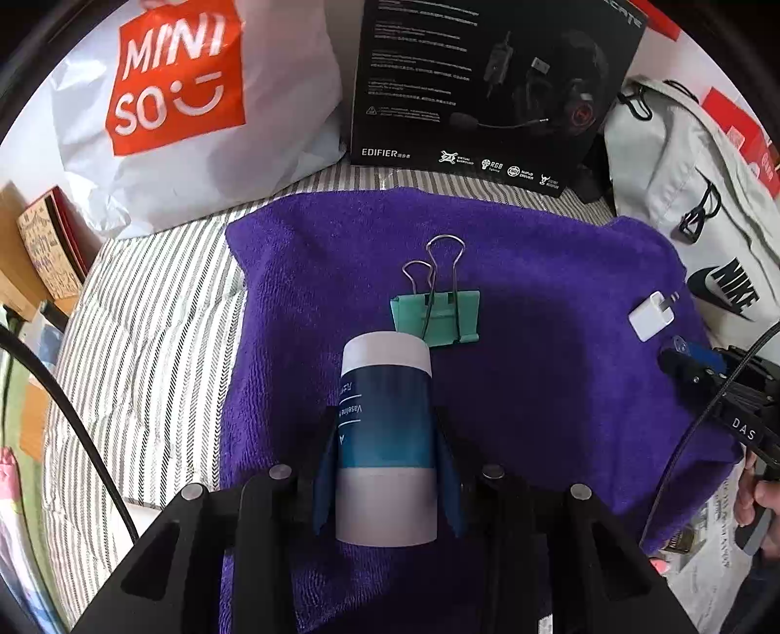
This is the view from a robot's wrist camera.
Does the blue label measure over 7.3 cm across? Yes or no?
No
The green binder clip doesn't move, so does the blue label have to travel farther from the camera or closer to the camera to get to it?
farther
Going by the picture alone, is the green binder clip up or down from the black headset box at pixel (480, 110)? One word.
down
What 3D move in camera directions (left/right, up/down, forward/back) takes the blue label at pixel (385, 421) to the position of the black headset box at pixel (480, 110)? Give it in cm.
7.3 to the right, 20.1 up, 7.9 forward
